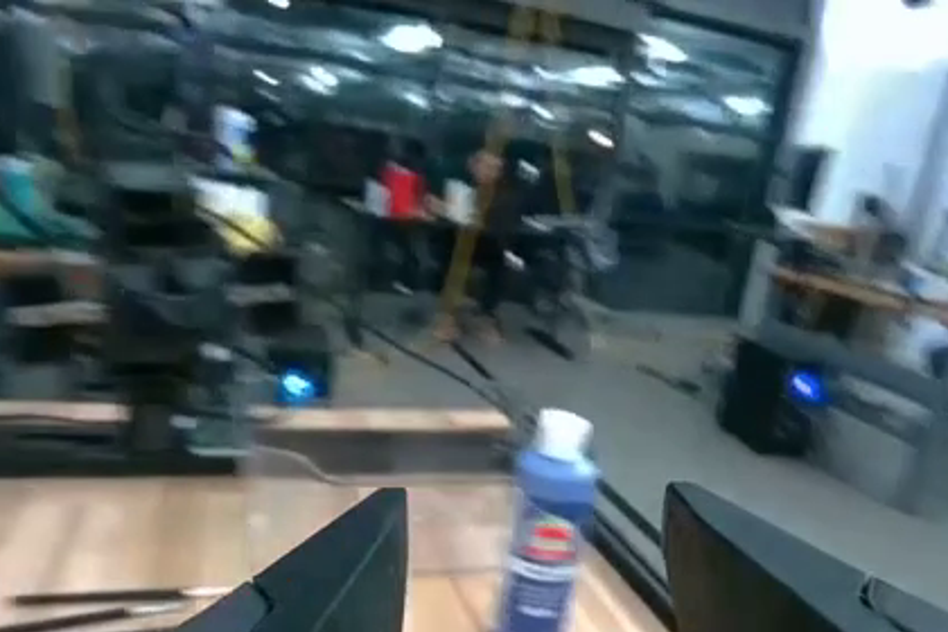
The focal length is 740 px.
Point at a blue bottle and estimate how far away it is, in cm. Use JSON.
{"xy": [558, 475], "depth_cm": 43.1}
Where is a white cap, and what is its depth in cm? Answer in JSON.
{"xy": [563, 429], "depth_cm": 43.4}
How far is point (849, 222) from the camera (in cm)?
360.3
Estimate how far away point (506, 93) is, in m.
4.247
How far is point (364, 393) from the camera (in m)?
3.580
